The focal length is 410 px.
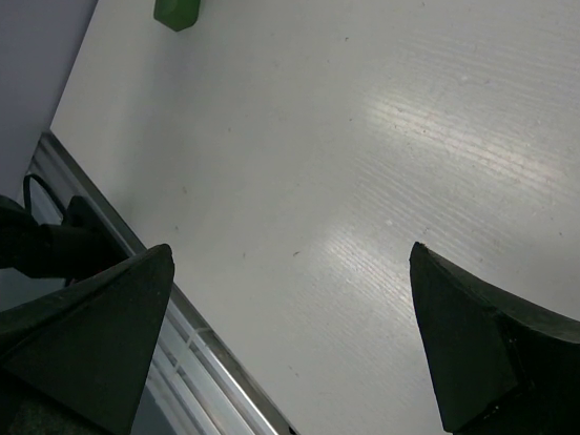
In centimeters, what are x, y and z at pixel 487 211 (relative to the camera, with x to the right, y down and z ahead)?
(11.9, -0.3, 24.6)

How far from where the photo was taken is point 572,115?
0.223 metres

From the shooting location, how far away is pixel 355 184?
1.005 ft

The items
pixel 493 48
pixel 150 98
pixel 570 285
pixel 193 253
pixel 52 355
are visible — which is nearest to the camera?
pixel 52 355

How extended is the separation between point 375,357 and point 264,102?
237 mm

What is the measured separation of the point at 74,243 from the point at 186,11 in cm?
29.0

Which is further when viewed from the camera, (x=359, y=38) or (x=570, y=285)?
(x=359, y=38)

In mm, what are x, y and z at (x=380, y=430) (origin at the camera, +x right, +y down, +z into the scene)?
(60, 140, 272)

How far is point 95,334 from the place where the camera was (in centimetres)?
9.9

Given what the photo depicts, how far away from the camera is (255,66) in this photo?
1.281 ft

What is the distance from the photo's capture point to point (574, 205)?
218 millimetres

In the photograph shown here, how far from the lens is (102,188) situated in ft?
1.790

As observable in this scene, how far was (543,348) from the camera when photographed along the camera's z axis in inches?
2.47

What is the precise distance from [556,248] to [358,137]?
0.495 ft

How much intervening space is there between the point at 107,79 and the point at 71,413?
58.0 cm

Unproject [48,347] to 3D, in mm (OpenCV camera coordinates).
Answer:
(-47, 25, 81)

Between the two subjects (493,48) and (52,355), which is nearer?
(52,355)

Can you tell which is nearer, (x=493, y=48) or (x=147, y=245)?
(x=493, y=48)

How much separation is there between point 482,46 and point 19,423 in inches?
11.48

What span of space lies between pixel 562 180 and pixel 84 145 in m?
0.588

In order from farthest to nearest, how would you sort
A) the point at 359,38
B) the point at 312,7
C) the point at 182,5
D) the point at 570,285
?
the point at 182,5 → the point at 312,7 → the point at 359,38 → the point at 570,285

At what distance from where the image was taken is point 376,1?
1.028 feet

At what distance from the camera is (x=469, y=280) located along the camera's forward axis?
105 millimetres
